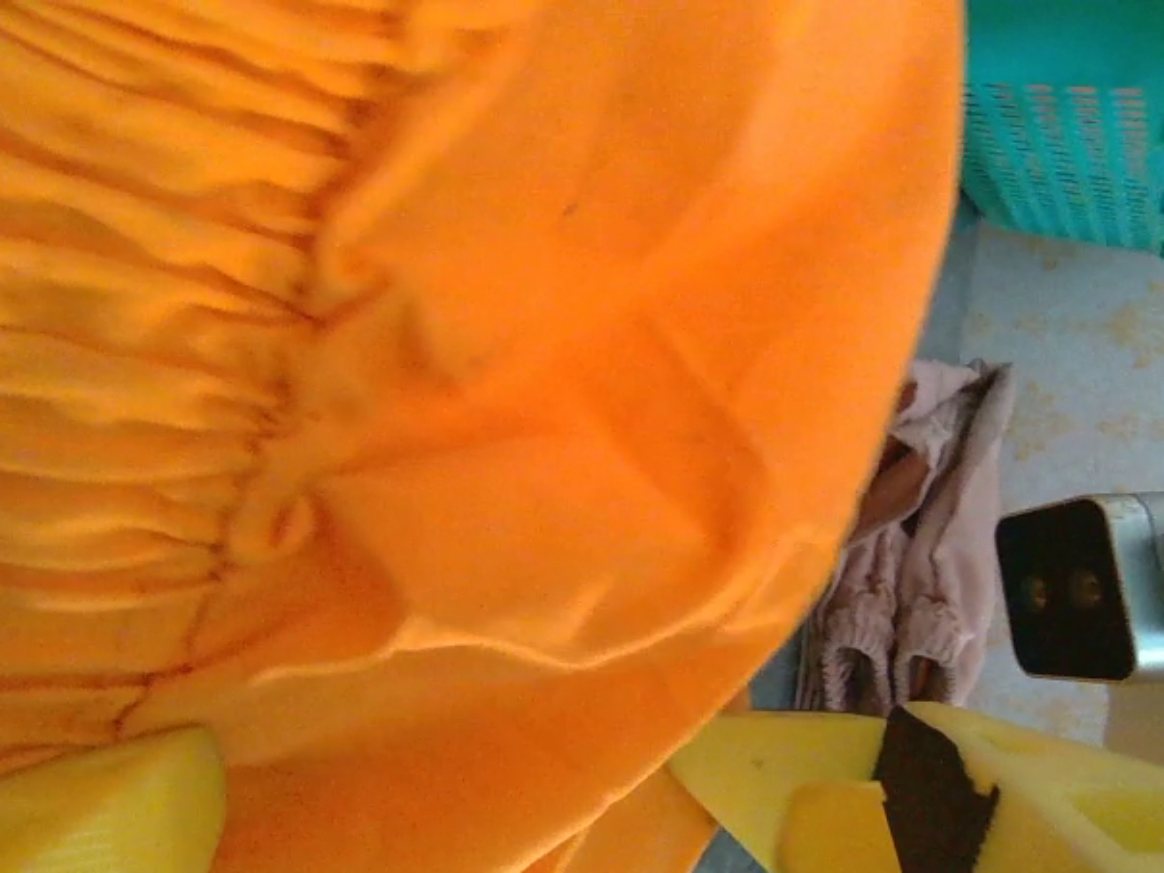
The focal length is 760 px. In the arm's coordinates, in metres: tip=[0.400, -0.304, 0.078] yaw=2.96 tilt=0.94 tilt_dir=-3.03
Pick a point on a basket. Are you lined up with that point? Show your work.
Basket: pixel (1068, 135)
Where the gripper would land, going straight down: (452, 703)
Error right in the picture ≈ 0.319 m
Error up in the picture ≈ 0.113 m
Picture right, in the arm's axes = (cos(yaw), sin(yaw)) = (cos(2.96), sin(2.96)) = (-0.984, 0.181)
Picture up, in the arm's axes = (-sin(yaw), cos(yaw)) = (-0.181, -0.984)
Move = error right * picture right + error up * picture up = 0.319 * (-0.984, 0.181) + 0.113 * (-0.181, -0.984) = (-0.334, -0.053) m
New position = tip + move = (0.400, -0.304) + (-0.334, -0.053) = (0.066, -0.357) m
Length of the move = sqrt((-0.334)^2 + (-0.053)^2) = 0.338 m
Lined up (within 0.02 m)? 0.338 >= 0.02, so no
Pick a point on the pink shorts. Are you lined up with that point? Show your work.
Pink shorts: pixel (914, 579)
Where the gripper would land, going straight down: (452, 703)
Error right in the picture ≈ 0.290 m
Error up in the picture ≈ -0.073 m (measured parallel to the ground, though from here the point appears above the landing spot)
Picture right, in the arm's axes = (cos(yaw), sin(yaw)) = (cos(2.96), sin(2.96)) = (-0.984, 0.181)
Picture up, in the arm's axes = (-sin(yaw), cos(yaw)) = (-0.181, -0.984)
Move = error right * picture right + error up * picture up = 0.290 * (-0.984, 0.181) + (-0.073) * (-0.181, -0.984) = (-0.272, 0.124) m
New position = tip + move = (0.400, -0.304) + (-0.272, 0.124) = (0.128, -0.180) m
Length of the move = sqrt((-0.272)^2 + 0.124^2) = 0.299 m
Lined up (within 0.02 m)? 0.299 >= 0.02, so no
